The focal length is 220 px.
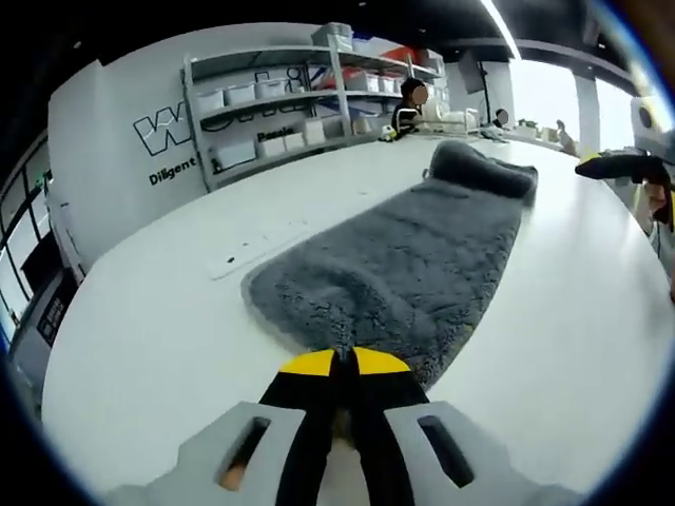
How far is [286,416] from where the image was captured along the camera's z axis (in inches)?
2.45

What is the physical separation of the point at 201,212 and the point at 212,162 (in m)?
1.700

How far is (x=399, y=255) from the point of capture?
0.190m

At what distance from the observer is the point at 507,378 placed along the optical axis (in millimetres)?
85

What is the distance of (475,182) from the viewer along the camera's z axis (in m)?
0.293

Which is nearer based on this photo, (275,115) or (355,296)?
(355,296)

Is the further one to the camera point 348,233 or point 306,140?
point 306,140

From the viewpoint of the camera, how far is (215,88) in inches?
63.15

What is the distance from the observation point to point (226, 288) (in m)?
0.200

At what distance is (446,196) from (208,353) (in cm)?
32.9

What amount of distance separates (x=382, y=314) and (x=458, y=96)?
237.33 inches

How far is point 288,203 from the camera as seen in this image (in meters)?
0.383

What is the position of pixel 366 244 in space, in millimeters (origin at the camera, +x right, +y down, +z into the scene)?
(24, -8, 213)

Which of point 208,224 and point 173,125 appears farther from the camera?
point 173,125

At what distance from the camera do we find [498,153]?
0.637 metres

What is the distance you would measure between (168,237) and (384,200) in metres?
0.449

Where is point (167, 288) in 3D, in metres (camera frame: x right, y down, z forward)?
(-0.219, 0.045, 0.216)

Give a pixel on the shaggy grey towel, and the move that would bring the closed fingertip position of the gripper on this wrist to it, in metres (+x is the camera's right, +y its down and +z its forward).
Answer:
(411, 253), offset (0.064, -0.050, 0.065)
